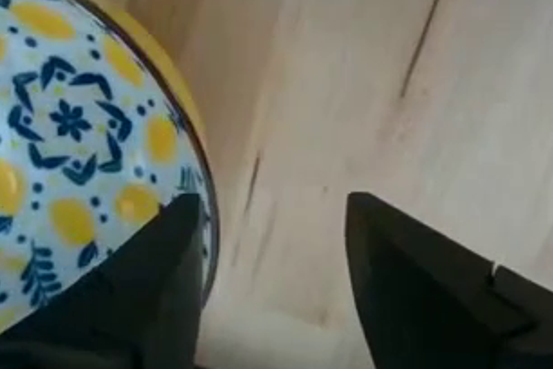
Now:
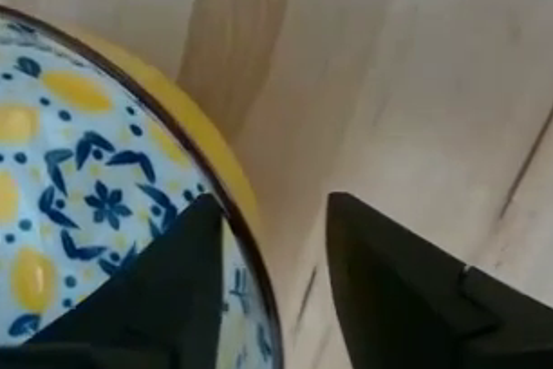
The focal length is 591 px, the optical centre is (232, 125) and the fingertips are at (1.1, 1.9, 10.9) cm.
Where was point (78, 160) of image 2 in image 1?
[43, 81]
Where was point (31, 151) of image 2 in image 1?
[0, 74]
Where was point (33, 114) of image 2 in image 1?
[2, 41]
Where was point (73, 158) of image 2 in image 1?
[38, 79]
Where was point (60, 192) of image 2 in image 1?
[27, 110]
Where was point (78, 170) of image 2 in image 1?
[43, 91]
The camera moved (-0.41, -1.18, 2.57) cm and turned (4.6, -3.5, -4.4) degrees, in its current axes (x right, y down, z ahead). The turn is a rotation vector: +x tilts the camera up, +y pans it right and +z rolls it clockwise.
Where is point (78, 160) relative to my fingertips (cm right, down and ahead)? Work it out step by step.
Same point in image 1: (43, 81)
Lens distortion: small
With the camera's turn undone = (43, 81) rotated by (-4.6, 3.5, 4.4) degrees = (85, 116)
Parallax in y = 116 − 160 = -44 px
Pixels from centre = 116 − 125 = -9 px
Depth = (focal length × move down − pixels from centre × move ahead) / parallax = (591 × (-1.18) − (-9) × 2.57) / (-44) = (-697.38 − (-23.13)) / (-44) = -674.25 / (-44) = 15.3 cm
Right of the camera = (x − centre x) × depth / focal length = (78 − 232) × 15.3 / 591 = -4.0 cm
Down from the camera = (y − centre y) × depth / focal length = (160 − 125) × 15.3 / 591 = 0.9 cm
From the fingertips = (right, down, depth) − fingertips = (-4.0, 0.9, 15.3) − (1.1, 1.9, 10.9) = (-5.1, -1.0, 4.4) cm
If I closed now, would that point be between the fingertips? no
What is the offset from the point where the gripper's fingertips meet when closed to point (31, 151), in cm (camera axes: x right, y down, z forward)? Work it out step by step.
Same point in image 1: (0, 74)
Lens distortion: small
With the camera's turn undone = (0, 74) rotated by (-4.6, 3.5, 4.4) degrees = (44, 106)
Parallax in y = 106 − 151 = -45 px
Pixels from centre = 106 − 125 = -19 px
Depth = (focal length × move down − pixels from centre × move ahead) / parallax = (591 × (-1.18) − (-19) × 2.57) / (-45) = (-697.38 − (-48.83)) / (-45) = -648.55 / (-45) = 14.4 cm
Right of the camera = (x − centre x) × depth / focal length = (31 − 232) × 14.4 / 591 = -4.9 cm
Down from the camera = (y − centre y) × depth / focal length = (151 − 125) × 14.4 / 591 = 0.6 cm
From the fingertips = (right, down, depth) − fingertips = (-4.9, 0.6, 14.4) − (1.1, 1.9, 10.9) = (-6.0, -1.3, 3.5) cm
If I closed now, would that point be between the fingertips? no
